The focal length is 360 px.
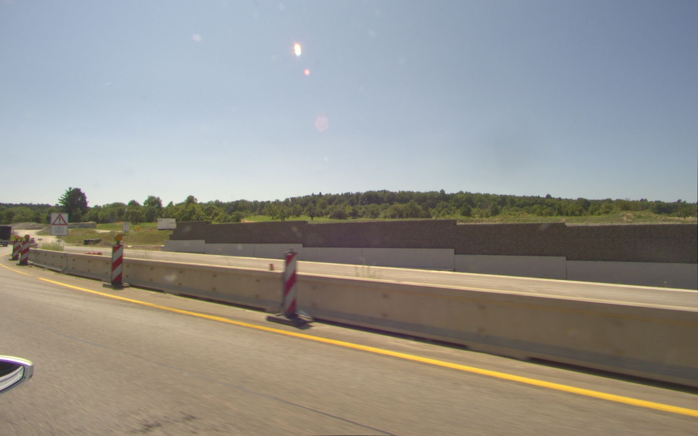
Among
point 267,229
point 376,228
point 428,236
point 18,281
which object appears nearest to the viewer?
point 18,281

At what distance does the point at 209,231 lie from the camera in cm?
5779

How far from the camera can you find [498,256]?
34905mm

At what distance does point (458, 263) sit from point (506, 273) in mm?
4568

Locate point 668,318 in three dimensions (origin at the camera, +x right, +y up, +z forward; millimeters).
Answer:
(13004, -3661, 14564)

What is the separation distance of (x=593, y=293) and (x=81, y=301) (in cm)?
2478

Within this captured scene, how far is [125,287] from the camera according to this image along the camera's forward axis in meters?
10.3

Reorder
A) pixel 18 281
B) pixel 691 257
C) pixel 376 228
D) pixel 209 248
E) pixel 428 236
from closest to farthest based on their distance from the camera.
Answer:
pixel 18 281 < pixel 691 257 < pixel 428 236 < pixel 376 228 < pixel 209 248

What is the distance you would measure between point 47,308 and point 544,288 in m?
24.9

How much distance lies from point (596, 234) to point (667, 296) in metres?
10.7

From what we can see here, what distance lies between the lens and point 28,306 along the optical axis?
722cm

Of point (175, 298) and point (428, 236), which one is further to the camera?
point (428, 236)

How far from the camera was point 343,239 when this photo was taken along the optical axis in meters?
44.6

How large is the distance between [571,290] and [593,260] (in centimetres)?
1121

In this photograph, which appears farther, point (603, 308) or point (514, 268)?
point (514, 268)

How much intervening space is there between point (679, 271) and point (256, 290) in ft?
114

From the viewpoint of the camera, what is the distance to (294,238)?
159 feet

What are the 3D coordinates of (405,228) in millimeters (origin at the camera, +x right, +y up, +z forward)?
(6346, -393, 40348)

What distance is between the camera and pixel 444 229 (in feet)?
125

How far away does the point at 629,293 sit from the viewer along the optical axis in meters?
22.5

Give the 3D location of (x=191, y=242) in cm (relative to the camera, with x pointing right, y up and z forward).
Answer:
(-2640, -280, 5965)

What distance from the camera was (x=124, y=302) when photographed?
7.90 m

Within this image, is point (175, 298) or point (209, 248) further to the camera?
point (209, 248)
